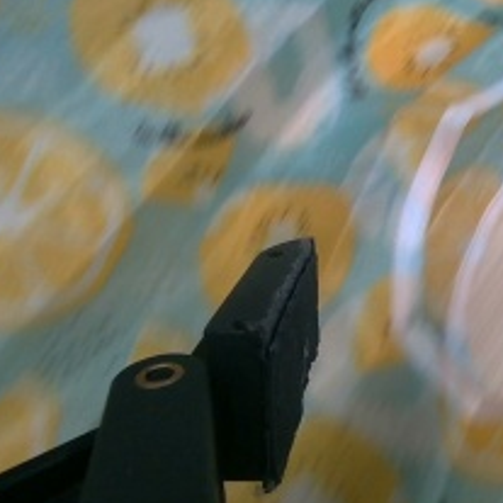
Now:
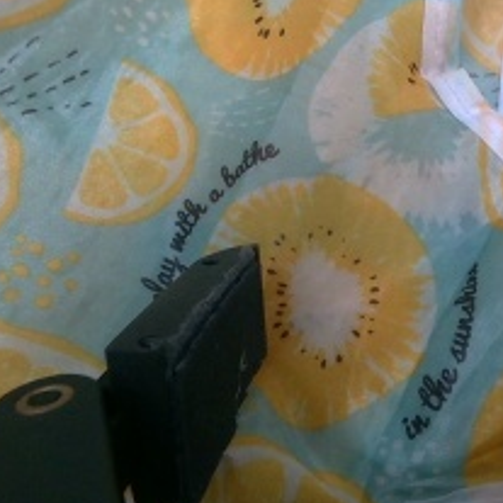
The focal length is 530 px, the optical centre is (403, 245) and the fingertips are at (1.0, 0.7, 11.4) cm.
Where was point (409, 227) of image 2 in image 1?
[384, 460]
